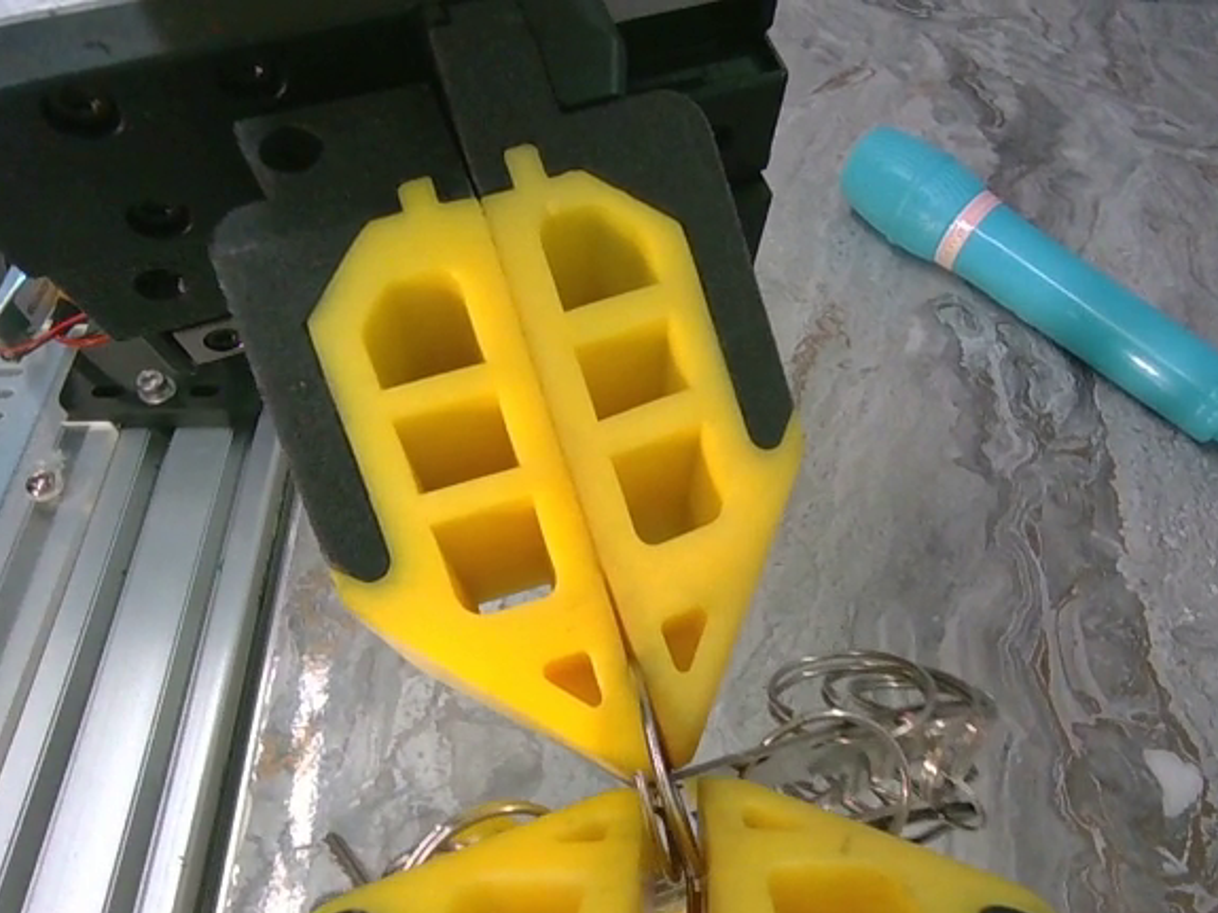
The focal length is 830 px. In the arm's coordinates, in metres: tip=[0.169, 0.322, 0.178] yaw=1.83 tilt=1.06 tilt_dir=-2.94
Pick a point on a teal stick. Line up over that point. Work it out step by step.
Teal stick: at (1068, 276)
Going straight down, the gripper lands at: (677, 822)
Gap right in the picture: about 0.183 m
Gap up in the picture: about 0.258 m
Picture right, in the arm's axes = (cos(yaw), sin(yaw)) = (cos(1.83), sin(1.83)) = (-0.256, 0.967)
Picture up, in the arm's axes = (-sin(yaw), cos(yaw)) = (-0.967, -0.256)
Move = gap right * picture right + gap up * picture up = 0.183 * (-0.256, 0.967) + 0.258 * (-0.967, -0.256) = (-0.296, 0.111) m
Target = tip + move = (0.169, 0.322) + (-0.296, 0.111) = (-0.127, 0.433) m
Distance to move = sqrt((-0.296)^2 + 0.111^2) = 0.316 m
Lined up before the move (within 0.02 m)? 0.316 >= 0.02, so no
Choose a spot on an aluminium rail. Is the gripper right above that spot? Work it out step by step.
Aluminium rail: at (94, 594)
Going straight down, the gripper lands at: (677, 822)
Gap right in the picture: about -0.177 m
Gap up in the picture: about 0.112 m
Picture right, in the arm's axes = (cos(yaw), sin(yaw)) = (cos(1.83), sin(1.83)) = (-0.256, 0.967)
Picture up, in the arm's axes = (-sin(yaw), cos(yaw)) = (-0.967, -0.256)
Move = gap right * picture right + gap up * picture up = -0.177 * (-0.256, 0.967) + 0.112 * (-0.967, -0.256) = (-0.063, -0.200) m
Target = tip + move = (0.169, 0.322) + (-0.063, -0.200) = (0.106, 0.122) m
Distance to move = sqrt((-0.063)^2 + (-0.200)^2) = 0.210 m
Lined up (within 0.02 m)? 0.210 >= 0.02, so no
